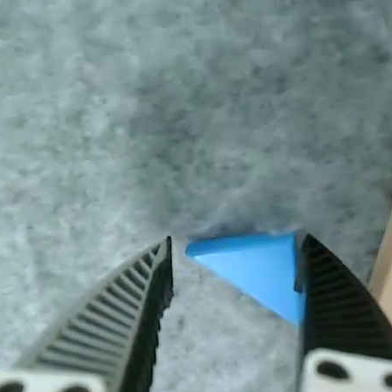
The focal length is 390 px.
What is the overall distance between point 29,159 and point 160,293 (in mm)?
55

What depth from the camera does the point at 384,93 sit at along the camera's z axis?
4.32 inches

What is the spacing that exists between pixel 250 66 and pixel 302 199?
44mm

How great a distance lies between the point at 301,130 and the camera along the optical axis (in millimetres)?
114

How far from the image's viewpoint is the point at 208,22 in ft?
0.347

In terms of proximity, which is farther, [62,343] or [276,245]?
[276,245]

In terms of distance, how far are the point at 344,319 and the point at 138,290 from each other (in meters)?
0.050

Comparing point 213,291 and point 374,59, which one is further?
point 213,291

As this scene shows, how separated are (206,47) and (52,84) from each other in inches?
1.73

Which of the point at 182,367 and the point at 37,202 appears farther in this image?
the point at 182,367

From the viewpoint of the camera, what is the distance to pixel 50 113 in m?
0.114

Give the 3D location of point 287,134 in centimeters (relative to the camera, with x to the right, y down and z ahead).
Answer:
(2.7, -1.8, 11.4)

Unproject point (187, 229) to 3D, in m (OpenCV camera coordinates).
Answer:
(-0.003, 0.011, 0.125)

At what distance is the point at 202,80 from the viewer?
0.363ft

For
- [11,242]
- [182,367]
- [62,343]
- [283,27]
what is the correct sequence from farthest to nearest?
[182,367]
[11,242]
[283,27]
[62,343]

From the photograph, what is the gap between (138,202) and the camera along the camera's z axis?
122mm

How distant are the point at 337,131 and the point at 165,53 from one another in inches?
2.14

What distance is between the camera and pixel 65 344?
0.084 metres

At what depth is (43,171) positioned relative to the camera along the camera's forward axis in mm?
119

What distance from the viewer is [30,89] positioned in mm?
112

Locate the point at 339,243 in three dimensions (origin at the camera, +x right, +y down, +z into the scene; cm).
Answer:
(4.7, 1.6, 12.6)

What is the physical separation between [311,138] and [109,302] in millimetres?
72

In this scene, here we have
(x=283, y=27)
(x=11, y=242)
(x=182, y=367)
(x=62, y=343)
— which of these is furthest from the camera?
(x=182, y=367)
